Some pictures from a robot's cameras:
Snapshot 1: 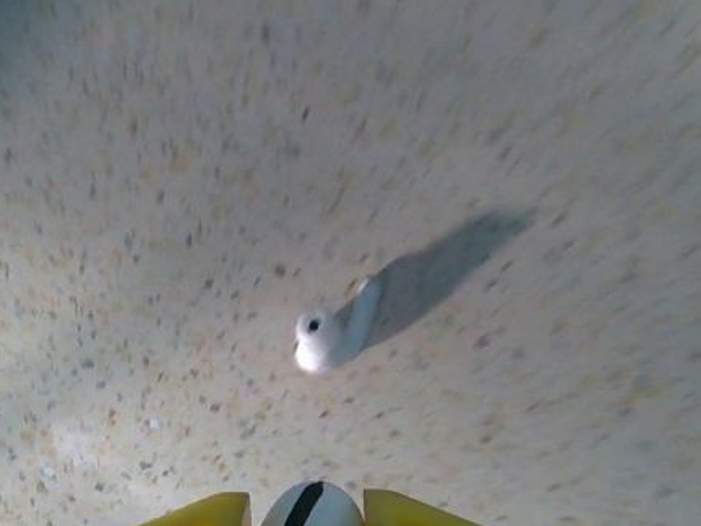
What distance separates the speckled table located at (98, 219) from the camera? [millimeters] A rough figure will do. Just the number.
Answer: 202
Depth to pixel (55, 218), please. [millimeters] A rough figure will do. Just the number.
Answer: 205
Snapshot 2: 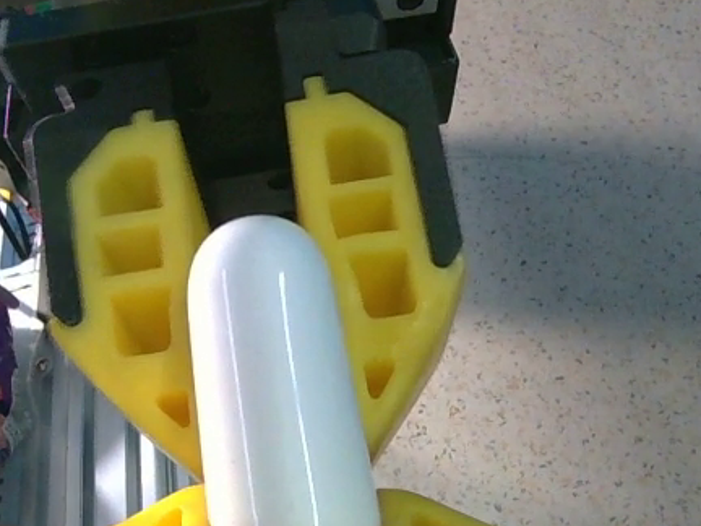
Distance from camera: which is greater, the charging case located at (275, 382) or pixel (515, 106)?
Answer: pixel (515, 106)
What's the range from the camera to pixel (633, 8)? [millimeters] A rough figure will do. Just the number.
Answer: 476
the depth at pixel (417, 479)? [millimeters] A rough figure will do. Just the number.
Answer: 333
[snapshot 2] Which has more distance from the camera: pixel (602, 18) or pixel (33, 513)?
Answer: pixel (602, 18)
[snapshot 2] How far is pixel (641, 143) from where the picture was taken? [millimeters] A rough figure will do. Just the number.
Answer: 417
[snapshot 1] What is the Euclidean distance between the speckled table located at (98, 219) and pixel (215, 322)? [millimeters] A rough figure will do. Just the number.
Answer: 53
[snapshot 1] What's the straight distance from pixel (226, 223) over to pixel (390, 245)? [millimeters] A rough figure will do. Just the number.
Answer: 51
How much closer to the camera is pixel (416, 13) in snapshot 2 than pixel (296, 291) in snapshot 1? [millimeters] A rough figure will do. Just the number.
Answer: 51
